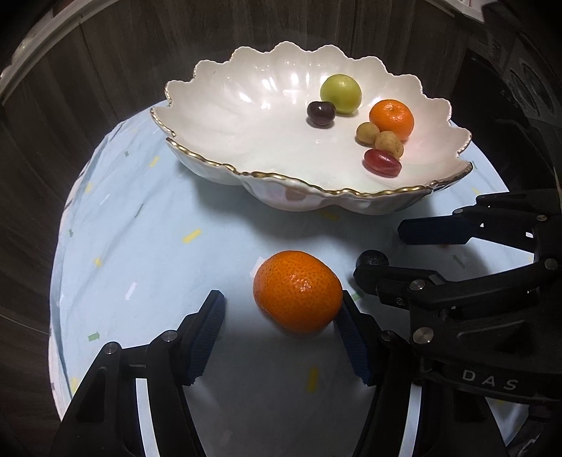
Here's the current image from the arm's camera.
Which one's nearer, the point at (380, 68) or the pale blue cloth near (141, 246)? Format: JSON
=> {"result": "pale blue cloth near (141, 246)"}
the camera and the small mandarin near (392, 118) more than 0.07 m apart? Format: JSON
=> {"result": true}
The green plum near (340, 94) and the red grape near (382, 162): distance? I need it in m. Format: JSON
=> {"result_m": 0.098}
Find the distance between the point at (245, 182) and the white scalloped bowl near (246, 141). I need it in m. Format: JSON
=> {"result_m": 0.118}
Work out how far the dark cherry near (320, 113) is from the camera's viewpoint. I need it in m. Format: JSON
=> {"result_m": 0.184}
